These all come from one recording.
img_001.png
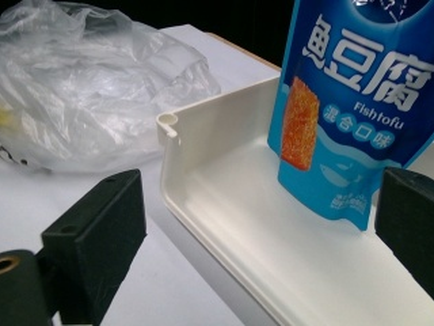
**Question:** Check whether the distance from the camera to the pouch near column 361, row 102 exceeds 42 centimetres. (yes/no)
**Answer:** No

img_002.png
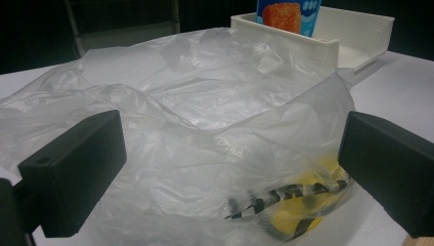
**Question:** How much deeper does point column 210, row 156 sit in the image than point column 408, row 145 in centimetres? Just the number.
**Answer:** 6.5

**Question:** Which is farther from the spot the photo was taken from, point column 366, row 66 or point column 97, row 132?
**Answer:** point column 366, row 66

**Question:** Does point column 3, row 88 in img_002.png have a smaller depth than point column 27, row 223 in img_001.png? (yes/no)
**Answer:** No

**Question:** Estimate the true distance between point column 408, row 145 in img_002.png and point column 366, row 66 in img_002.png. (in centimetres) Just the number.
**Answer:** 49.4

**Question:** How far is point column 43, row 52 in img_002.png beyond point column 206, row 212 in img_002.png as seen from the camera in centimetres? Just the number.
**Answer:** 132.1

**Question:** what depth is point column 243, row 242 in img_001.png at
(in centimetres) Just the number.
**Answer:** 25.7

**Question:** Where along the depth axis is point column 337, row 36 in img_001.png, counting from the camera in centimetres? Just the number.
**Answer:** 22.3

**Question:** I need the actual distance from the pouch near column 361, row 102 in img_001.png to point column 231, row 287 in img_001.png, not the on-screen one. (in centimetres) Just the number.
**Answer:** 17.3

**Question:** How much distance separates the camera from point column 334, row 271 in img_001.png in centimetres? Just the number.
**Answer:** 24.1

